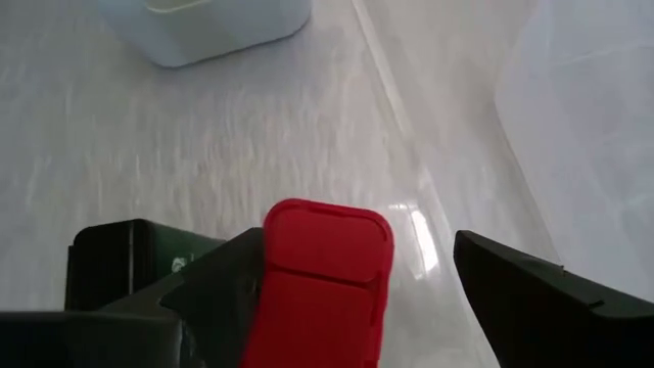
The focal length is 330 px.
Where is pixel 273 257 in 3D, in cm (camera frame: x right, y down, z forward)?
(-2.4, 2.8, 13.3)

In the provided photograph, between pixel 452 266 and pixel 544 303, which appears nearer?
pixel 544 303

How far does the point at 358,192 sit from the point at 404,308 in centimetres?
7.2

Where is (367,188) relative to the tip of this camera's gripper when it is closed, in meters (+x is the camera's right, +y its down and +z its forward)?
(0.011, -0.017, 0.096)

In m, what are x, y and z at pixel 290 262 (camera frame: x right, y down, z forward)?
(-0.016, 0.030, 0.131)

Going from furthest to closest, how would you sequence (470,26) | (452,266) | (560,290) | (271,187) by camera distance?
(470,26) > (271,187) > (452,266) > (560,290)

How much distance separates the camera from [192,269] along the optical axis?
0.075 metres

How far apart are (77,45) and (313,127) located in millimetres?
211

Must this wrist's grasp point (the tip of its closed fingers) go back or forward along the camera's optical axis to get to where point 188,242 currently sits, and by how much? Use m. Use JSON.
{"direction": "forward", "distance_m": 0.043}

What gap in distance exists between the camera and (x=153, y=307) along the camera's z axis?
5.8 cm

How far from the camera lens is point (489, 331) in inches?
3.43

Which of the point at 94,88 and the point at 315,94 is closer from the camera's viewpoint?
the point at 315,94

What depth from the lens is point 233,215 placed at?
0.685 ft

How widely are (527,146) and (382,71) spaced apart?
10.5cm

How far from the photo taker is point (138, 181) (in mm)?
222

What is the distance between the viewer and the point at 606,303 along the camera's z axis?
0.060m

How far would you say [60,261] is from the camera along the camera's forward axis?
21.1 centimetres

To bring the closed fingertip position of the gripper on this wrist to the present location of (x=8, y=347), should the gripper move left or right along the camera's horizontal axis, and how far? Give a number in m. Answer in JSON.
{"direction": "left", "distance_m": 0.045}

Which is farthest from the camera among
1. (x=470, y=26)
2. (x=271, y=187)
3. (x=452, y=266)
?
(x=470, y=26)

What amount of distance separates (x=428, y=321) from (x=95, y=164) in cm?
24.1

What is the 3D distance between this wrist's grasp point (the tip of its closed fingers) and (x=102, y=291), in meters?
0.094

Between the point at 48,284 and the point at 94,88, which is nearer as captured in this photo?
the point at 48,284

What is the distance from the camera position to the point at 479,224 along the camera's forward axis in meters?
0.193

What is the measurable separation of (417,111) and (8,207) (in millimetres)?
286

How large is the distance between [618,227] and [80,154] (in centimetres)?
34.7

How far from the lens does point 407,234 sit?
19.5 centimetres

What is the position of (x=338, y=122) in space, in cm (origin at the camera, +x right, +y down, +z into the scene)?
(0.5, -4.3, 22.1)
